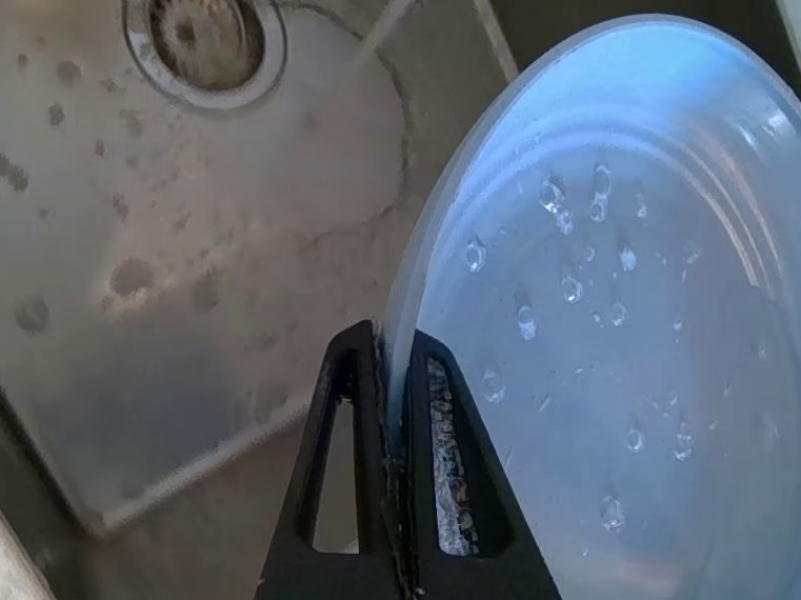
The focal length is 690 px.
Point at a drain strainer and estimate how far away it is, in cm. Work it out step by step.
Position in the image: (206, 34)
Edge pixels: (131, 50), (285, 50)
Size in pixels = 285 − 131 = 154 px
Actual size ≈ 11.2 cm
Distance from the camera = focal length × actual size ÷ size in pixels = 690 × 11.2 ÷ 154 = 50.2 cm
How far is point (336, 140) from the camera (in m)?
0.524
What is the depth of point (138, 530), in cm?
43.8
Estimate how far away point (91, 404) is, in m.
0.449
